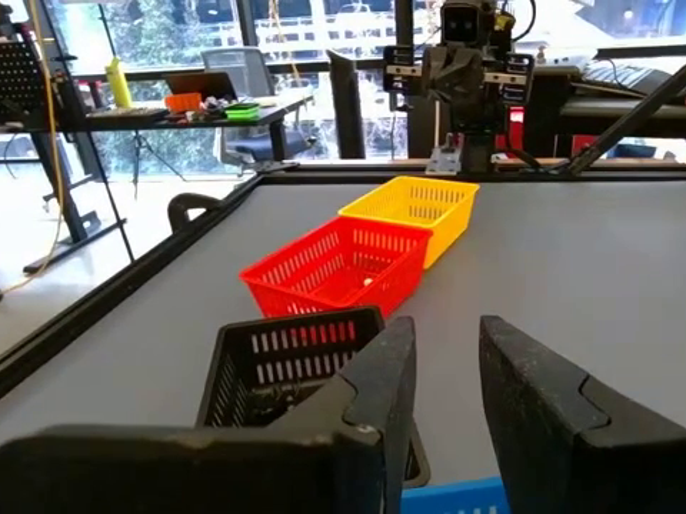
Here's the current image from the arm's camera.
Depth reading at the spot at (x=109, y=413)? 34.9 centimetres
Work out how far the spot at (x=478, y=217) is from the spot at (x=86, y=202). 326.3 centimetres
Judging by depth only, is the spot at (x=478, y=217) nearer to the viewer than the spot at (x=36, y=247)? yes
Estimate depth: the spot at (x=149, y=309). 47.9 centimetres
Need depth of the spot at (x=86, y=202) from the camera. 325.3 centimetres
